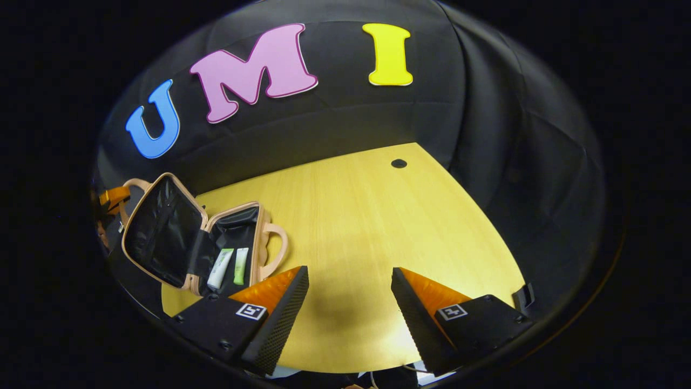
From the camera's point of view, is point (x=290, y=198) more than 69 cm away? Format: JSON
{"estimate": false}
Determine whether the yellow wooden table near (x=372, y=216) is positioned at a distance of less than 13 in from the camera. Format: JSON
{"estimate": false}
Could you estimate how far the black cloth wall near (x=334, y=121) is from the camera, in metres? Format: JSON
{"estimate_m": 0.508}
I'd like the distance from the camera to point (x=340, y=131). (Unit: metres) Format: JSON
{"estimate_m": 0.545}
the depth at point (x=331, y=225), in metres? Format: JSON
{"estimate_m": 0.430}
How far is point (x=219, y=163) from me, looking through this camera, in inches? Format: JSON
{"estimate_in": 19.9}
